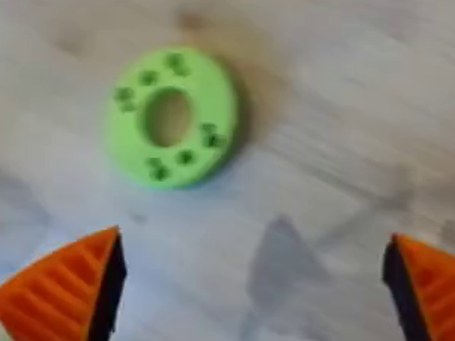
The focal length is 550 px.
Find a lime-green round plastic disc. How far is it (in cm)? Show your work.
Pixel: (176, 69)
Edge pixels: (171, 48), (171, 187)
Span in the image = 187 − 48 = 139 px
Physical span ≈ 8.5 cm
Depth = focal length × physical span / span in the image = 550 × 8.5 / 139 = 33.6 cm
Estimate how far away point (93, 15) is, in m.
0.376
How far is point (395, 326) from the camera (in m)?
0.328
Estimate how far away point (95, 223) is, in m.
0.380
